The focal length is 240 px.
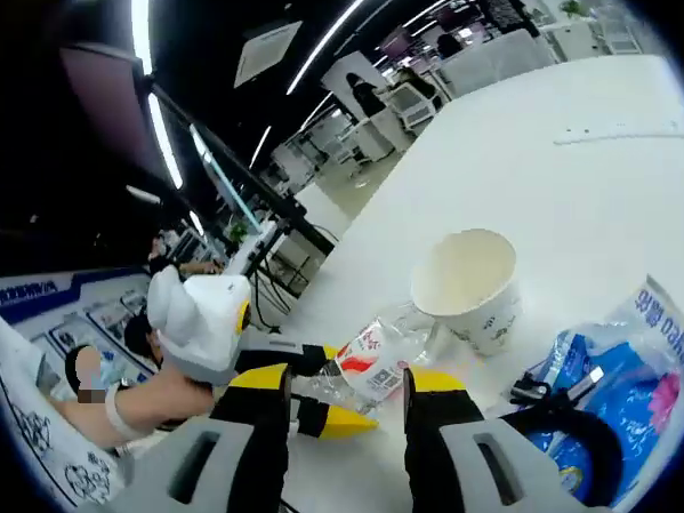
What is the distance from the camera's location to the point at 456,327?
0.128 metres

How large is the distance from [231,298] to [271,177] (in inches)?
203.92

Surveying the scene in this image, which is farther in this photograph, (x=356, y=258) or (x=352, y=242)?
(x=352, y=242)

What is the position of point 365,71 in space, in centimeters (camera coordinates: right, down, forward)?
(47.9, -384.1, 389.7)

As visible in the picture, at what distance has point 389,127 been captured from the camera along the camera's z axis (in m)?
3.081

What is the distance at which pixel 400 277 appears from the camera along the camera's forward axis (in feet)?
1.001

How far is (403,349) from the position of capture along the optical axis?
0.173m

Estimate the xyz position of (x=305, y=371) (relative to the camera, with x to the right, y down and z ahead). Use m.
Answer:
(-0.036, 0.113, 0.216)

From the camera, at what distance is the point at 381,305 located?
29.4 centimetres

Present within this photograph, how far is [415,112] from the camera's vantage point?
7.840 feet

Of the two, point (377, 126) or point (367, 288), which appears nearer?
point (367, 288)

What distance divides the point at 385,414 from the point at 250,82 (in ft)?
14.055

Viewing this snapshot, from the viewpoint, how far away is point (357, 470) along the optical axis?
150 mm

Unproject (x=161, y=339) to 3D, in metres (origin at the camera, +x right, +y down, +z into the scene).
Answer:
(-0.127, 0.057, 0.127)

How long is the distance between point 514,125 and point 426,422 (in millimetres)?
503

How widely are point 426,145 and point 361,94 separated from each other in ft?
9.454

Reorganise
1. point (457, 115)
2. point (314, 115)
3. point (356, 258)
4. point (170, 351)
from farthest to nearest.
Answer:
point (314, 115) → point (457, 115) → point (356, 258) → point (170, 351)

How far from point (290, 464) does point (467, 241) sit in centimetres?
29.7

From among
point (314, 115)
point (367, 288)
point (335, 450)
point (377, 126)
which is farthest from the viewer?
point (314, 115)

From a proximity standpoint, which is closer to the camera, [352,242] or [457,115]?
[352,242]

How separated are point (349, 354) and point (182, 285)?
0.462 feet

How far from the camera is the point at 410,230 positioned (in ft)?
1.188

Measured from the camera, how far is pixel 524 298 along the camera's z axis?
15.4 cm
